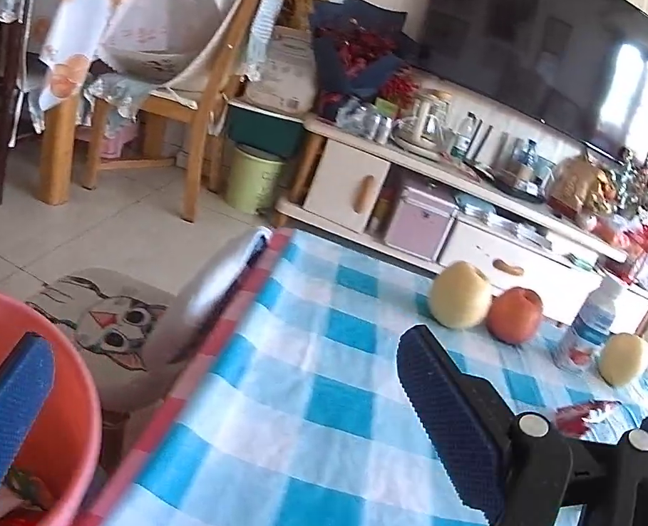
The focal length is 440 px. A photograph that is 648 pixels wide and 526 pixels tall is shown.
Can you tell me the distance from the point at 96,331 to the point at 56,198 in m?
0.957

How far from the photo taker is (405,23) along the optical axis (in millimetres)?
1571

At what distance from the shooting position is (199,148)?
1.388 m

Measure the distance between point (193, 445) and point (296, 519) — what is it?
82mm

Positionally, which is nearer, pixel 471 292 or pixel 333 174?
pixel 471 292

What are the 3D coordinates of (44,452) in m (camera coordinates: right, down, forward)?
(-0.184, 0.142, 0.240)

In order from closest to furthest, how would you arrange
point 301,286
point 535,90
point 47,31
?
point 301,286 → point 47,31 → point 535,90

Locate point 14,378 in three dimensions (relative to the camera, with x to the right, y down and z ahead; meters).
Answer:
(-0.066, 0.028, 0.077)

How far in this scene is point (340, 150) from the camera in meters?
1.528

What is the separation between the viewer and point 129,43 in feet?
3.970

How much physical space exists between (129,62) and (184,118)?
289 mm

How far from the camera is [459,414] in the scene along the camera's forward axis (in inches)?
3.41

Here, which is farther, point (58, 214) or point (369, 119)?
point (369, 119)

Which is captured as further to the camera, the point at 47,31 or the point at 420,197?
the point at 420,197

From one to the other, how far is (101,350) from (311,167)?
1.201m

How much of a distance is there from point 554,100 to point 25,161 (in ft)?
7.339

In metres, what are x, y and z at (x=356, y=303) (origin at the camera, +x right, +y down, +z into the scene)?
(0.038, 0.046, 0.501)

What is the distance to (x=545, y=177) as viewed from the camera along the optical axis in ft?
5.611

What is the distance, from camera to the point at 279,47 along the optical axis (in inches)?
61.80

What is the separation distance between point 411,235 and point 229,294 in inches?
48.01

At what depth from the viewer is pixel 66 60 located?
3.330 ft

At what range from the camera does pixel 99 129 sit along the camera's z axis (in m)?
1.350

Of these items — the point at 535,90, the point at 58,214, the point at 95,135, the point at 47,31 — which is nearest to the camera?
the point at 47,31
